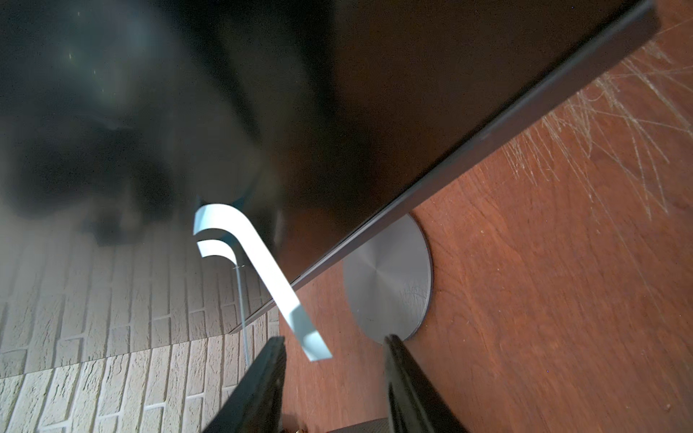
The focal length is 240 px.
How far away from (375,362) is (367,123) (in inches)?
15.30

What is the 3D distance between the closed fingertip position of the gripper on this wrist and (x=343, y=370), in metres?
0.416

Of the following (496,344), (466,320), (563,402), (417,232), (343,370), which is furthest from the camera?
(343,370)

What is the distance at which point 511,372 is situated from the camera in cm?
21.7

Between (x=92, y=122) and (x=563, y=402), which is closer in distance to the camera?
(x=92, y=122)

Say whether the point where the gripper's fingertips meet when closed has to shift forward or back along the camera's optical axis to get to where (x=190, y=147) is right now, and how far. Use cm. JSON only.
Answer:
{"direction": "back", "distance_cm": 2.0}

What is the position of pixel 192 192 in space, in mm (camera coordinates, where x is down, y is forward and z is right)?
(-7, 92, -54)

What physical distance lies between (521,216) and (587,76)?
0.600 feet

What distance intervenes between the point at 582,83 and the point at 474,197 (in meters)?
0.203

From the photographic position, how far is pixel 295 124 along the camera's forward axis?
0.075m

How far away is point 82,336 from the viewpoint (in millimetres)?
248

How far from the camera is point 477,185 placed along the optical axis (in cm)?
25.9

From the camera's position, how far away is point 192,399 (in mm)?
666

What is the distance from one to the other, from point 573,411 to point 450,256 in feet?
0.464

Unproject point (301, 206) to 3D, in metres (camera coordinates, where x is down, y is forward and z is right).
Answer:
(-0.003, 0.115, -0.016)

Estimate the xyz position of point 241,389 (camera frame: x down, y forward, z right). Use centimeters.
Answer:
(4.6, 6.8, -2.7)

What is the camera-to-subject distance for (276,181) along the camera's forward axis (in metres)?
0.096

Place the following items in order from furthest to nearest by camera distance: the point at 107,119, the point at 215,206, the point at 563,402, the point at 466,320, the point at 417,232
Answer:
the point at 417,232, the point at 466,320, the point at 563,402, the point at 215,206, the point at 107,119

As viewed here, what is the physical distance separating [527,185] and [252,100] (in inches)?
9.78

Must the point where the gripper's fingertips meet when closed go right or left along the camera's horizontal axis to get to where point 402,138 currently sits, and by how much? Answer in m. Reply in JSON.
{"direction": "right", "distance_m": 0.023}

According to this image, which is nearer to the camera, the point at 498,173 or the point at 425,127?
the point at 425,127

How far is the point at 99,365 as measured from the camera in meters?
0.608

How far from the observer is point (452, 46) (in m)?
0.060

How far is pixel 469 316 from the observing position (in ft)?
0.834

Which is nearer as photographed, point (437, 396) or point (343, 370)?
point (437, 396)

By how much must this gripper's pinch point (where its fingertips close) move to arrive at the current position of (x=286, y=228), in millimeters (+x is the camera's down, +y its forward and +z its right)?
(-43, 36, -27)

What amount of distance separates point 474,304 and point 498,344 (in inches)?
1.46
